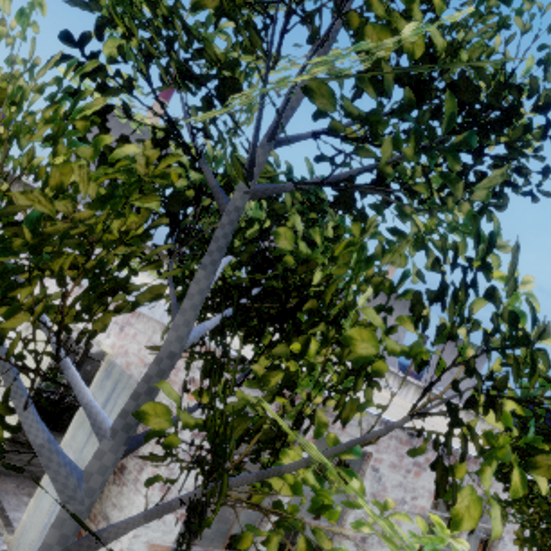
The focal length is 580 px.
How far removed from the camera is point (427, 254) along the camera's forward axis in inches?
165

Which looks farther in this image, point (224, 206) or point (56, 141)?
point (224, 206)

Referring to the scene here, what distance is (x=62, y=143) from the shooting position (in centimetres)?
358

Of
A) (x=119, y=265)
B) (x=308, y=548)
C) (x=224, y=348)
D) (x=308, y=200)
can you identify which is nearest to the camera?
(x=224, y=348)

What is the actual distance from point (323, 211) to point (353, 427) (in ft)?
20.2

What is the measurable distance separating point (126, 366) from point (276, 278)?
21.3 feet

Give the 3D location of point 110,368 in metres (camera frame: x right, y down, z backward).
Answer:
(-3.01, 1.72, -11.51)

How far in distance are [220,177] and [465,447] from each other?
426cm

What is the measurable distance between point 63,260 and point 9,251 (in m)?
0.38

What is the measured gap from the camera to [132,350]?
11.6 metres

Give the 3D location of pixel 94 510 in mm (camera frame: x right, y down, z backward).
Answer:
(-2874, 3836, -10120)

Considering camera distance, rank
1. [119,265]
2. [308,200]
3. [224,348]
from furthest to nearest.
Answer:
[308,200] > [119,265] > [224,348]

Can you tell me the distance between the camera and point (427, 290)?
9.67ft

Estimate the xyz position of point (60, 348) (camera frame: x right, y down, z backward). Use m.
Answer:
(-1.32, 0.45, -3.87)

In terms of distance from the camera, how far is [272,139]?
4755mm

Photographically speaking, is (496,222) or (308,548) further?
(308,548)

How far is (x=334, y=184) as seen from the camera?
174 inches

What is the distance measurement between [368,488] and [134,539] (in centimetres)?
490

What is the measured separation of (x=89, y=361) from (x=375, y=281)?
30.2 metres

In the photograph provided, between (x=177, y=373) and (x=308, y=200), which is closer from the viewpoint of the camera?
(x=308, y=200)

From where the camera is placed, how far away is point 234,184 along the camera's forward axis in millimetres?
5815

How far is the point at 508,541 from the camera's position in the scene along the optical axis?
50.8 ft

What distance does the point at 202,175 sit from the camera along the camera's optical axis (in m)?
5.52
